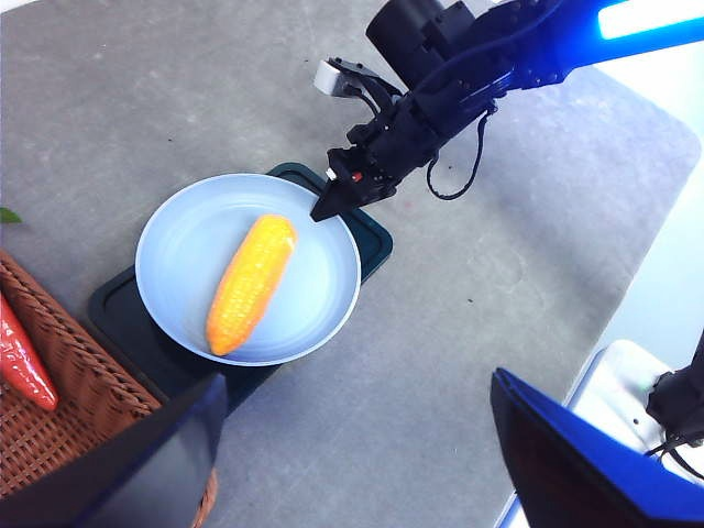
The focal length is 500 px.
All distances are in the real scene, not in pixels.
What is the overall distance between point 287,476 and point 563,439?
1.185 feet

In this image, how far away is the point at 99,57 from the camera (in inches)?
24.40

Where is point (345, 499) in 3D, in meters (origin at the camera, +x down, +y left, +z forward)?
(0.190, 0.012, 0.405)

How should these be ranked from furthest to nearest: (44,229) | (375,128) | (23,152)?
(23,152)
(44,229)
(375,128)

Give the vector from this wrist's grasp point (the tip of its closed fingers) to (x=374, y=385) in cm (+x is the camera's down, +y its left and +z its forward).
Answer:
(8.2, -1.2, 33.8)

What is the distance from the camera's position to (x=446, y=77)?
15.24 inches

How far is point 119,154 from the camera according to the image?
1.793ft

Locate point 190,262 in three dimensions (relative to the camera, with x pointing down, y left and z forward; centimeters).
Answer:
(-0.2, 16.4, 48.4)

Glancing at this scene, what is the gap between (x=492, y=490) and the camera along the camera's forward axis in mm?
432

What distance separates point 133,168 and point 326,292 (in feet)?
0.827

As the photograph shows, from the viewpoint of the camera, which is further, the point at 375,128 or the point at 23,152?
the point at 23,152

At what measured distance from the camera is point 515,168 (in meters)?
0.658

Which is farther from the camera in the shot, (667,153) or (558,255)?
(667,153)

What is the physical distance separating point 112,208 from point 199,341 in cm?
18.3

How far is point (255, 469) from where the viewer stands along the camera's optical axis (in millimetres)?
404

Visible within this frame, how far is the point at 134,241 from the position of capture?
0.495 meters

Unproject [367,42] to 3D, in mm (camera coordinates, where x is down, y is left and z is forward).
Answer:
(-330, -11, 745)

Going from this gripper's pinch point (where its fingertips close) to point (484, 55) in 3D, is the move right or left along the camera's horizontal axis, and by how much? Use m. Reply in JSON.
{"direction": "right", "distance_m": 0.090}

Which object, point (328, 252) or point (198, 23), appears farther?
point (198, 23)

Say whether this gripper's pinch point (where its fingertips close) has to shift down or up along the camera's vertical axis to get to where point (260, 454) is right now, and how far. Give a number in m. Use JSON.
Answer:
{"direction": "down", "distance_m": 0.126}

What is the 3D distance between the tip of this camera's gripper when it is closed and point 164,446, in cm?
4.9

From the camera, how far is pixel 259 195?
0.523 meters

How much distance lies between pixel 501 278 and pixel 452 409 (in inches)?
6.56

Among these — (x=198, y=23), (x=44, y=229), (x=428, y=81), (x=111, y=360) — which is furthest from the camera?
(x=198, y=23)

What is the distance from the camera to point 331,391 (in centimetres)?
45.1

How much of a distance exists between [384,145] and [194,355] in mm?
249

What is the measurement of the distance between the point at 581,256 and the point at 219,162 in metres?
0.438
